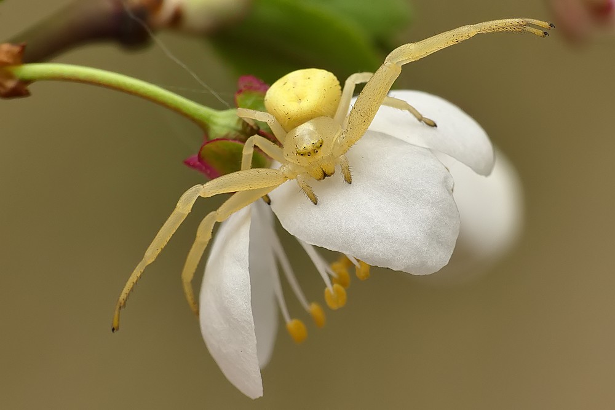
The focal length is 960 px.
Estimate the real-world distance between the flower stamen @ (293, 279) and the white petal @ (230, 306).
A string stretched from the flower stamen @ (293, 279) to the white petal @ (230, 306) would measure 0.4in.
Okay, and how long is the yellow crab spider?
Lengthwise, the yellow crab spider comes in at around 0.8in.
